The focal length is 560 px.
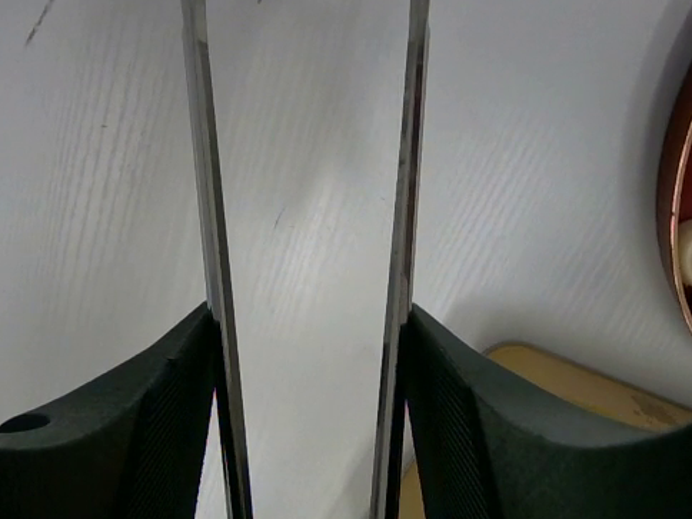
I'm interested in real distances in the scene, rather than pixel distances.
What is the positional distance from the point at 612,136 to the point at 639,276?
0.077m

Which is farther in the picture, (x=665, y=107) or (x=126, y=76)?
(x=665, y=107)

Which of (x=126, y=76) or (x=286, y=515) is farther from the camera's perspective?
(x=286, y=515)

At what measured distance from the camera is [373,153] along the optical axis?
0.822 ft

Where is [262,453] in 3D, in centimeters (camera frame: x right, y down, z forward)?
(-4.7, 10.9, 31.4)

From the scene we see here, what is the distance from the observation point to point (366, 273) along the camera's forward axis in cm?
27.4

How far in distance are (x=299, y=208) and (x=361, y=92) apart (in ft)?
0.191

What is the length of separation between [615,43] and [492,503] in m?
0.231

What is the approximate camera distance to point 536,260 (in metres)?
0.280

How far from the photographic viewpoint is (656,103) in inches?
9.98

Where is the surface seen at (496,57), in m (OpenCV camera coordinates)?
(0.064, -0.086, 0.239)

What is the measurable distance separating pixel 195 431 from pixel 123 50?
176 millimetres

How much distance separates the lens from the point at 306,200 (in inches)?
10.08

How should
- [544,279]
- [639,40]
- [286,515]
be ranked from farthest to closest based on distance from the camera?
[286,515]
[544,279]
[639,40]

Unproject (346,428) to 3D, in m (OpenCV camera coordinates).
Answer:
(0.000, 0.093, 0.312)

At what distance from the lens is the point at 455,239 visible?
0.271 m

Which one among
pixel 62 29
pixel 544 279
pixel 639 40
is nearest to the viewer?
pixel 62 29

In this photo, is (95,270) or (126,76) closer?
(126,76)

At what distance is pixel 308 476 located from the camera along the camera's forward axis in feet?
1.060

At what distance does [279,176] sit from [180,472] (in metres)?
0.170

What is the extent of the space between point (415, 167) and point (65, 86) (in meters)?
0.154

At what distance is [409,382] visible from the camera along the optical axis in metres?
0.127

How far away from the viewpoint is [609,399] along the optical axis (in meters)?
0.284
